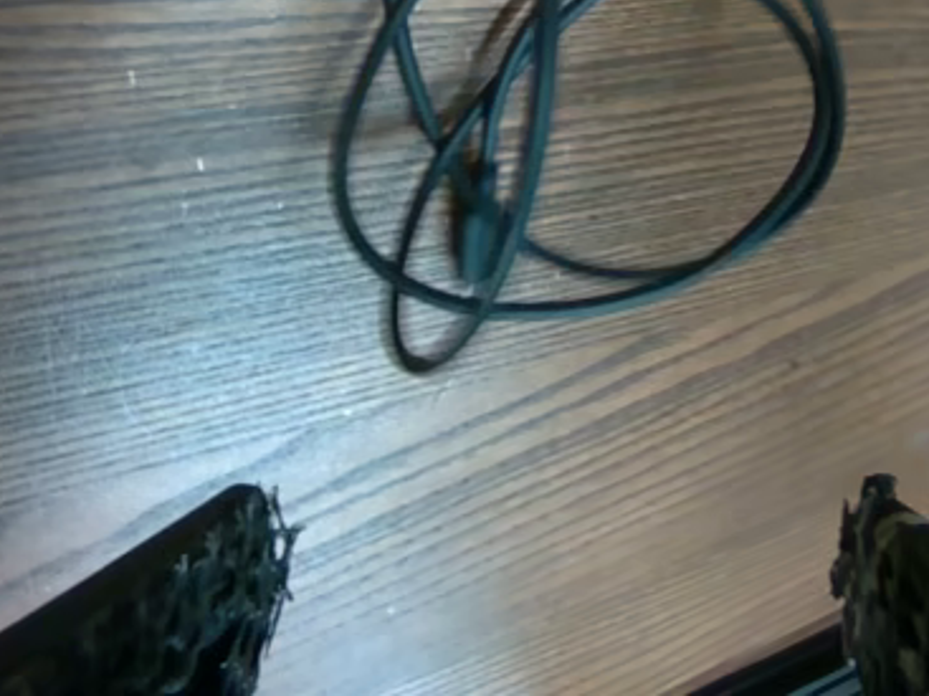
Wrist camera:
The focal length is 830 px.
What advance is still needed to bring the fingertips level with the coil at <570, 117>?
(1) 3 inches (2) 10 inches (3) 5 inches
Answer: (3)
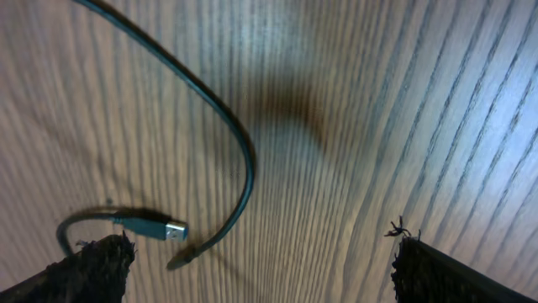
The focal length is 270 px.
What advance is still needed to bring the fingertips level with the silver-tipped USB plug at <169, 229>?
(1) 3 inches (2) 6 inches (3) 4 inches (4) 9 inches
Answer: (1)
